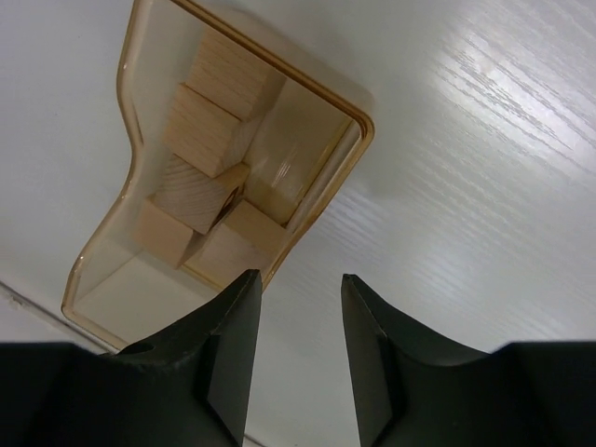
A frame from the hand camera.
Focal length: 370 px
Q1. From this photo, how wide is the wooden slab at (208, 137)?
A1. 1.4 inches.

Q2. How far away from the viewer does the wooden slab at (208, 137) sit?
A2. 6.1 inches.

Q3. Depth reading at the tan wood block at (228, 74)?
A3. 5.6 inches.

Q4. From this vantage point, how far off is the amber bin?
A4. 5.0 inches.

